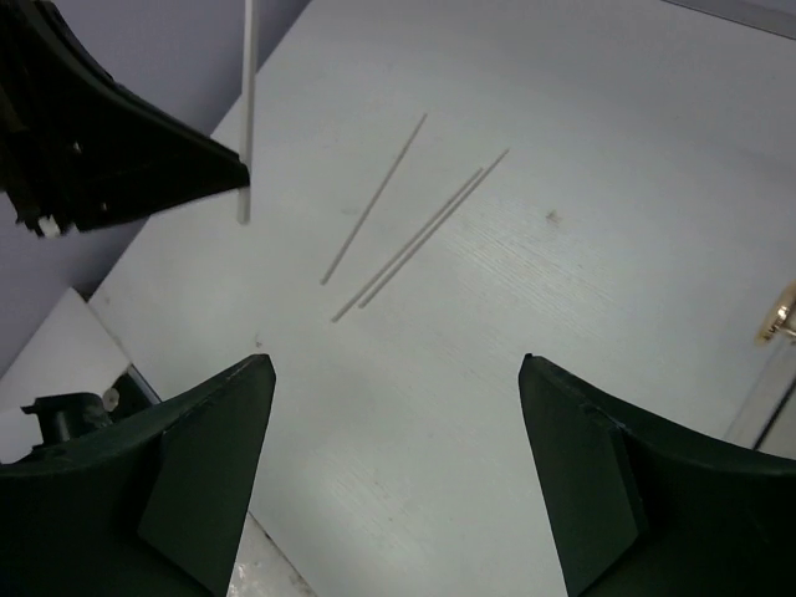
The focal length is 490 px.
**If the strip at (411,254) should be pushed toward the oval gold knob at (775,322), do the fingers go on its left or right side in the camera image?**
Left

**When pixel columns are numbered from the left, which object has the smaller column index, the strip at (411,254) or the oval gold knob at (775,322)?**
The strip

**If the camera's view of one object were obstructed by the other after lining them up, which would be doing the obstructing, the strip at (411,254) or the oval gold knob at (775,322)?**
The oval gold knob

**If a ripple spread out evenly in all directions from the camera, which object would it pass first, the oval gold knob at (775,322) or the stick at (338,258)?**
The oval gold knob

